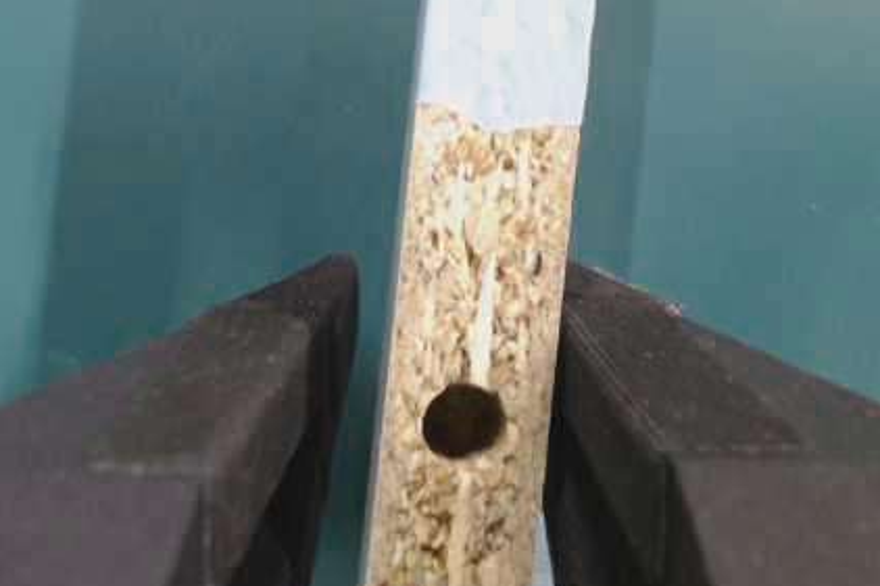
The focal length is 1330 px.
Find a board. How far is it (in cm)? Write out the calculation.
Position in the image: (489, 188)
Endpoints: (402, 211), (571, 226)
Apparent size = sqrt((571 - 402)**2 + (226 - 211)**2) = 170 px
Actual size ~ 1.6 cm
Depth = focal length * actual size / apparent size = 1330 * 1.6 / 170 = 12.5 cm
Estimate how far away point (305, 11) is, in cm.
15.9
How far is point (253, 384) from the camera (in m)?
0.099
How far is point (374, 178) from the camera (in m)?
0.160
